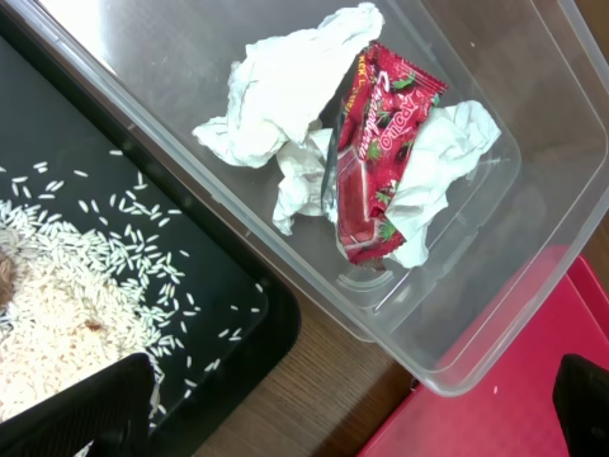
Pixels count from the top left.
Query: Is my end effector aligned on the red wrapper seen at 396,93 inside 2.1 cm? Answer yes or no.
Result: No.
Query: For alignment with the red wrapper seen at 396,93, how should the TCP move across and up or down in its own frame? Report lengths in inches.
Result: 0.9 in right, 1.5 in up.
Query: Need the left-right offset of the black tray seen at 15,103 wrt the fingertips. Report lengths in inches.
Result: 6.6 in left.
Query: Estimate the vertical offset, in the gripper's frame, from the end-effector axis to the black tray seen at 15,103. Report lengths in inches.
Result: 1.6 in up.
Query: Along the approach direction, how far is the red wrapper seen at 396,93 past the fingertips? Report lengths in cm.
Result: 18.1 cm.
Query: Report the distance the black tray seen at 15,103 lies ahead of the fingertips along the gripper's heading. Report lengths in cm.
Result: 13.7 cm.
